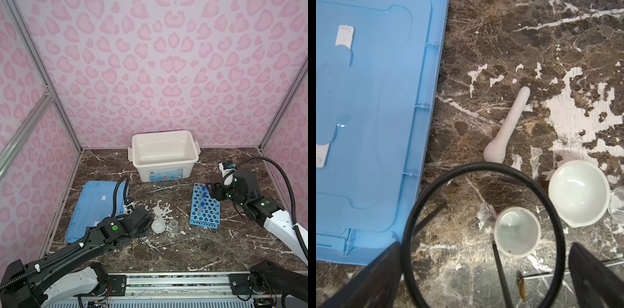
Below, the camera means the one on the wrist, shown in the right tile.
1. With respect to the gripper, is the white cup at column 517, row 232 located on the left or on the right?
I'm going with right.
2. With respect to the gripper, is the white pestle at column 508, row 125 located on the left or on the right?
I'm going with right.
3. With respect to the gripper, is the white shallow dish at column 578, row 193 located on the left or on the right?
I'm going with right.
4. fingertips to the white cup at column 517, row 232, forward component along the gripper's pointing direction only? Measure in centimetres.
Approximately 5.9 centimetres.
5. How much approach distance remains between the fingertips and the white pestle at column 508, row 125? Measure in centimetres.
Around 12.8 centimetres forward.
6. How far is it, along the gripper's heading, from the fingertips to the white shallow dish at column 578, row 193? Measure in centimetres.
9.0 centimetres from the fingertips.
